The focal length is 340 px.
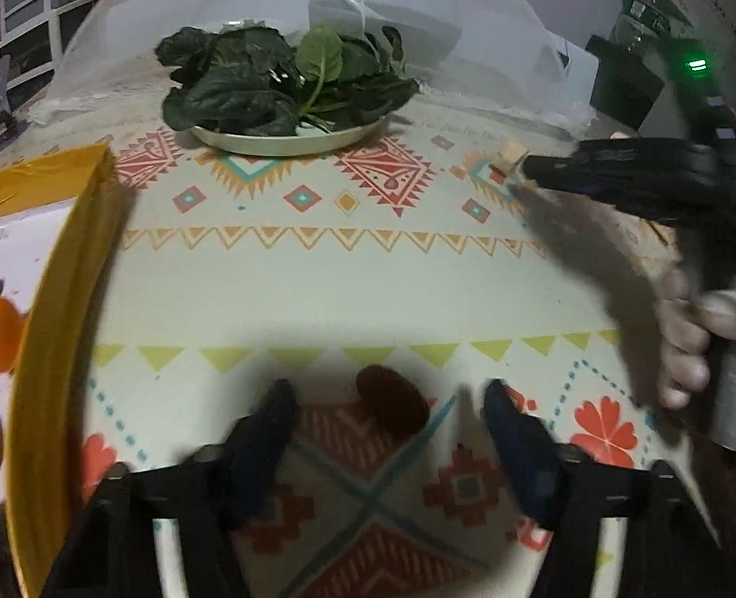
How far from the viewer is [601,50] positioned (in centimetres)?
93.8

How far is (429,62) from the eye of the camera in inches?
11.45

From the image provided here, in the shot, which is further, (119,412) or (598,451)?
(598,451)

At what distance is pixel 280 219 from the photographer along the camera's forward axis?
7.09 inches

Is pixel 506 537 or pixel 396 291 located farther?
pixel 396 291

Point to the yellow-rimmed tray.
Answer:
(54, 341)

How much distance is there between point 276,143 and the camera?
0.635 feet

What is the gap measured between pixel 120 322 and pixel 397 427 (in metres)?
0.13

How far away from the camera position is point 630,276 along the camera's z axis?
0.21 metres

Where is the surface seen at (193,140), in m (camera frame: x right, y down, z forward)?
(-0.133, -0.118, 0.213)

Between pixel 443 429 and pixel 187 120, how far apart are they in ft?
0.76

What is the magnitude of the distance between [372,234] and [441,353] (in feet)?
0.25

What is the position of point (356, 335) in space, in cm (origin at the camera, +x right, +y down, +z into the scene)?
(-0.5, 1.6, 14.8)

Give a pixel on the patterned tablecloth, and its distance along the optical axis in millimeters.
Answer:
(338, 274), 165 millimeters

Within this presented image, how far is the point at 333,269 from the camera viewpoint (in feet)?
0.55

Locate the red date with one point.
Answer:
(393, 399)

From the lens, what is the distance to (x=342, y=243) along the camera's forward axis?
6.96 inches

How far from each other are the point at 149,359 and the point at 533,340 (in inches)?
7.26

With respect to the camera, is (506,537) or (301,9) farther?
(301,9)

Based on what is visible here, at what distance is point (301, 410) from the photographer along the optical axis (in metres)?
0.12
